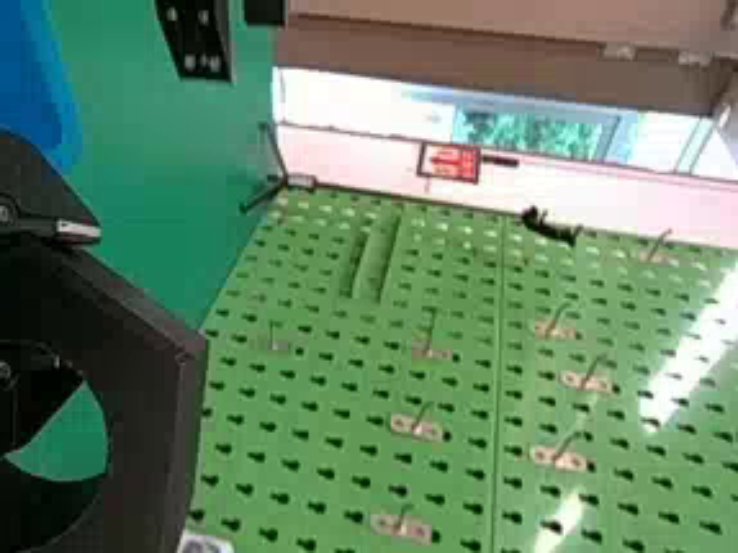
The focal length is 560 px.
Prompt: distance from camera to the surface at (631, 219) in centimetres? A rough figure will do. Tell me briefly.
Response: The surface at (631, 219) sits about 144 centimeters away.

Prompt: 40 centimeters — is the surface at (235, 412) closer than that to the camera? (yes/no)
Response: No.

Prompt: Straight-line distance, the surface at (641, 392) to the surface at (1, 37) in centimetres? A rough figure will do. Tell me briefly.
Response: About 92 centimeters, straight-line.

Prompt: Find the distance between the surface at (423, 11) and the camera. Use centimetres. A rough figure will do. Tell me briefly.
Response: Close to 244 centimeters.

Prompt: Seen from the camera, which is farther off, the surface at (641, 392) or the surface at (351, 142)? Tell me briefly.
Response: The surface at (351, 142), it's more distant.

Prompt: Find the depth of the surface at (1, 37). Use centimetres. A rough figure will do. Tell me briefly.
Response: The surface at (1, 37) sits about 33 centimeters away.

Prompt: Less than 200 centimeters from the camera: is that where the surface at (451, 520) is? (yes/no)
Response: Yes.

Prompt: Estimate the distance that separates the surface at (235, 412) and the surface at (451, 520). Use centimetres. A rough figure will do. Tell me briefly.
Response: roughly 34 centimeters

